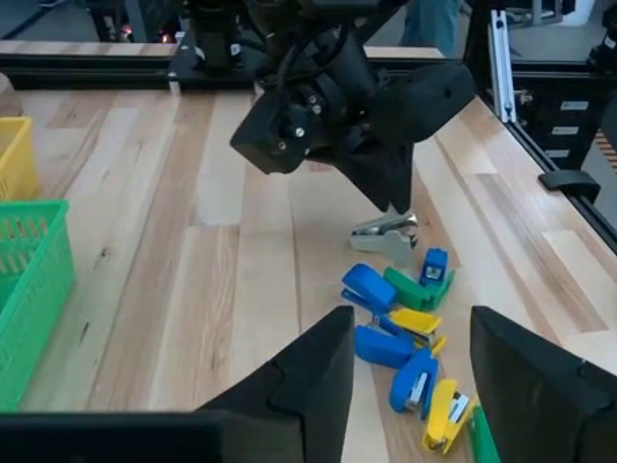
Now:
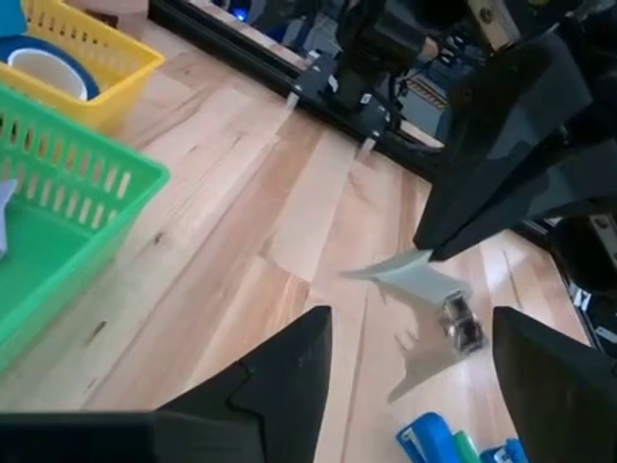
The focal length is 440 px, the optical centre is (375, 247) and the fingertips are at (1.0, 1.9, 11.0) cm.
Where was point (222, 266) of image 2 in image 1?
[161, 247]
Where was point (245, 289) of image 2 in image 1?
[186, 254]
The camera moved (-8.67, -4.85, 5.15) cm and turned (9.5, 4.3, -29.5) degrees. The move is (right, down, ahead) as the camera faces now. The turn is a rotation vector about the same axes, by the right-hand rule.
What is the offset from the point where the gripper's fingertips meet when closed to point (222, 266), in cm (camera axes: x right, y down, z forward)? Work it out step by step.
Match in image 1: (161, 247)
Lens distortion: small
Corrected for the turn = (161, 247) rotated by (-9.5, -4.3, 29.5) degrees = (132, 201)
Parallax in x = 132 − 222 = -90 px
Pixels from centre = 132 − 375 = -243 px
Depth = (focal length × move right − pixels from centre × move ahead) / parallax = (440 × (-8.67) − (-243) × 5.15) / (-90) = (-3814.8 − (-1251.45)) / (-90) = -2563.35 / (-90) = 28.5 cm
Right of the camera = (x − centre x) × depth / focal length = (222 − 375) × 28.5 / 440 = -9.9 cm
Down from the camera = (y − centre y) × depth / focal length = (266 − 247) × 28.5 / 440 = 1.2 cm
Offset = (right, down, depth) − fingertips = (-9.9, 1.2, 28.5) − (1.0, 1.9, 11.0) = (-10.9, -0.7, 17.5) cm
Would the fingertips close on that exact spot? no
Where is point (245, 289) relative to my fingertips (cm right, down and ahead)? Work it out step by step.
Match in image 1: (186, 254)
Lens distortion: small
Corrected for the turn = (186, 254) rotated by (-9.5, -4.3, 29.5) degrees = (151, 220)
Parallax in x = 151 − 245 = -94 px
Pixels from centre = 151 − 375 = -224 px
Depth = (focal length × move right − pixels from centre × move ahead) / parallax = (440 × (-8.67) − (-224) × 5.15) / (-94) = (-3814.8 − (-1153.6)) / (-94) = -2661.2 / (-94) = 28.3 cm
Right of the camera = (x − centre x) × depth / focal length = (245 − 375) × 28.3 / 440 = -8.4 cm
Down from the camera = (y − centre y) × depth / focal length = (289 − 247) × 28.3 / 440 = 2.7 cm
Offset = (right, down, depth) − fingertips = (-8.4, 2.7, 28.3) − (1.0, 1.9, 11.0) = (-9.4, 0.8, 17.3) cm
Would the fingertips close on that exact spot? no
